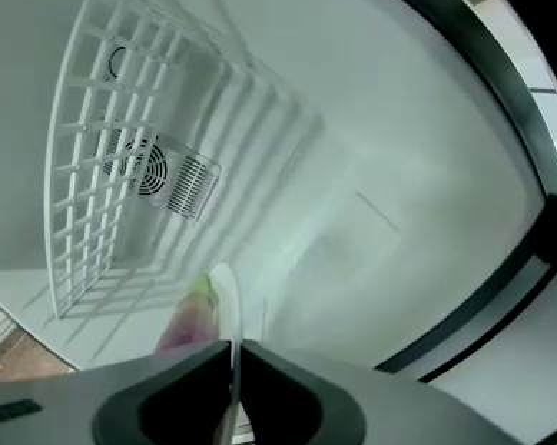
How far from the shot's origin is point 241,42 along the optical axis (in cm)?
14.1

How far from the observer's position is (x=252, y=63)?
0.188 metres

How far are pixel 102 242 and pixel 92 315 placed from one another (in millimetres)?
107

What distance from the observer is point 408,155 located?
0.164m

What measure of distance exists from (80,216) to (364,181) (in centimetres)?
44.0

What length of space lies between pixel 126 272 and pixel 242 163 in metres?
0.266

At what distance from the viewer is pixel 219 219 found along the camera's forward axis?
1.011 feet

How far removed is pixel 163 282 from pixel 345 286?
309mm

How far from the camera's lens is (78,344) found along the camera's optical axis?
0.175 meters

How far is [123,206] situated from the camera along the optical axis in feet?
0.822

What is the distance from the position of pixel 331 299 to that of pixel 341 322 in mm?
28

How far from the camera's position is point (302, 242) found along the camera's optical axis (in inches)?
11.40

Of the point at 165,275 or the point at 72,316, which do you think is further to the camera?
the point at 165,275

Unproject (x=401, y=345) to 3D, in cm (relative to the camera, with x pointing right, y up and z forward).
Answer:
(7.7, -7.2, 11.4)

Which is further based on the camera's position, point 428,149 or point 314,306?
point 314,306

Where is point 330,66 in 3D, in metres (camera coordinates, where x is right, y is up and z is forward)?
(0.033, 0.092, 0.116)

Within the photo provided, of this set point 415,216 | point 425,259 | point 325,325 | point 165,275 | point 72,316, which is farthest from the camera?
point 165,275

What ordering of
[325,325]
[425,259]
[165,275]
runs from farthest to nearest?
[165,275]
[325,325]
[425,259]

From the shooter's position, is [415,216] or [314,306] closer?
[415,216]

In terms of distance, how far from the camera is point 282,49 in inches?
4.92

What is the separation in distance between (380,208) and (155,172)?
0.893ft

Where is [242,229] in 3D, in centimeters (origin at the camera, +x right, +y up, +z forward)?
(-5.2, -1.0, 31.3)

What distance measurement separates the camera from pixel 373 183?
0.708 ft
